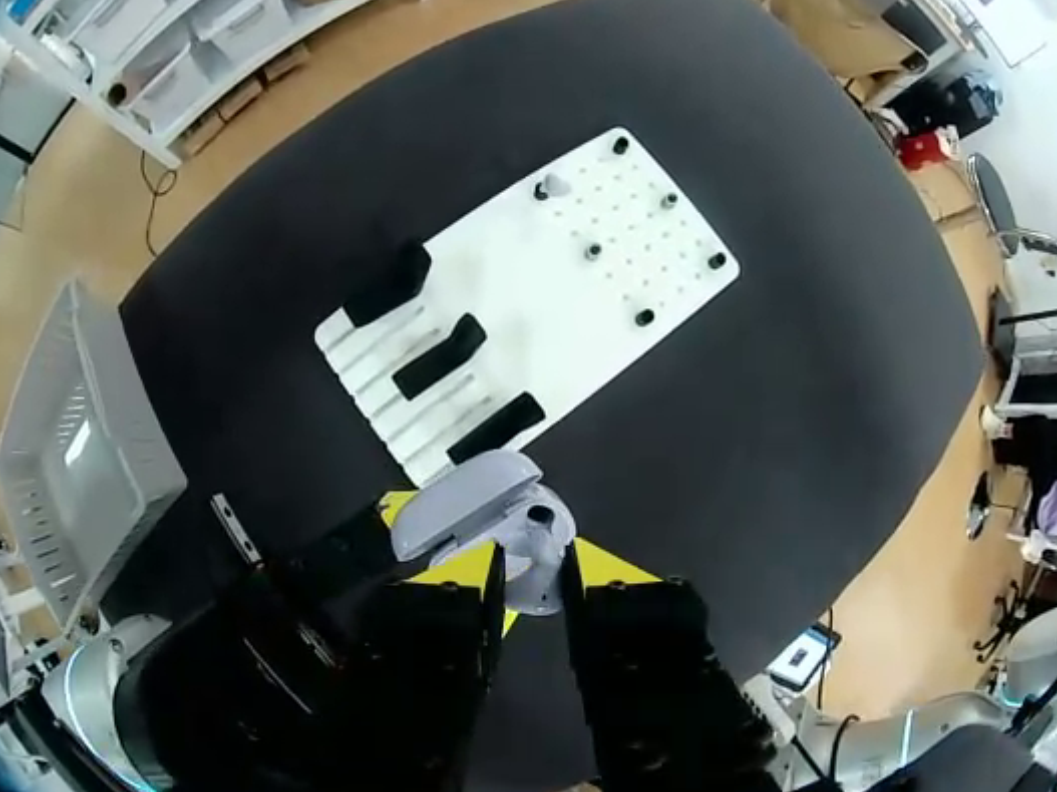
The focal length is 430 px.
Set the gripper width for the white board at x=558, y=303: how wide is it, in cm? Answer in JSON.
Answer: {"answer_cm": 15.7}
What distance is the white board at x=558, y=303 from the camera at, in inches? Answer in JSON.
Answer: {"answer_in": 11.6}
